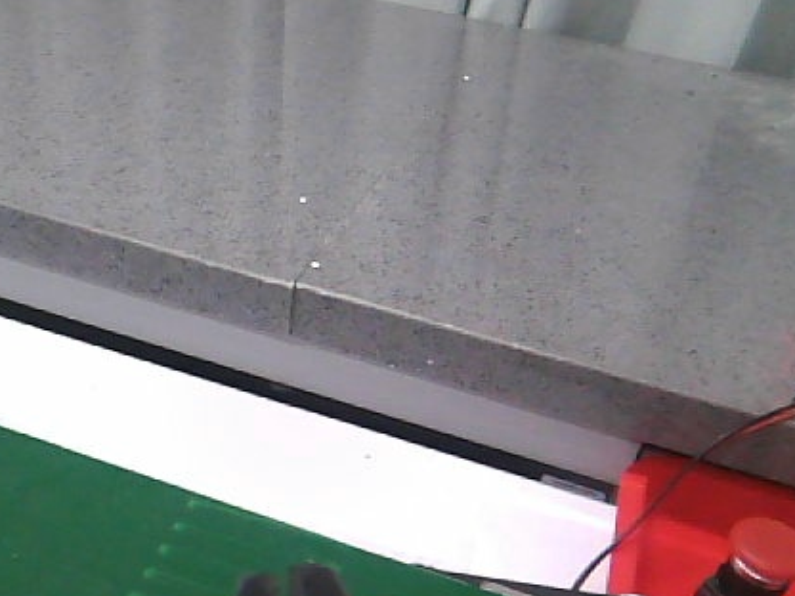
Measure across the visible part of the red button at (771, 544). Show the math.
Actual size ≈ 3.3 cm
Opposite edges: (771, 520), (771, 587)
Size in the image = 587 − 520 = 67 px
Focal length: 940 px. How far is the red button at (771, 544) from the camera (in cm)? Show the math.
Depth = focal length × actual size / size in the image = 940 × 3.3 / 67 = 46.3 cm
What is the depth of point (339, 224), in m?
0.629
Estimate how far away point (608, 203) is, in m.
0.691
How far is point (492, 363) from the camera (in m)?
0.542
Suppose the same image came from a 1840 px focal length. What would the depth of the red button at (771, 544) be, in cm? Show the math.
Depth = focal length × actual size / size in the image = 1840 × 3.3 / 67 = 90.6 cm
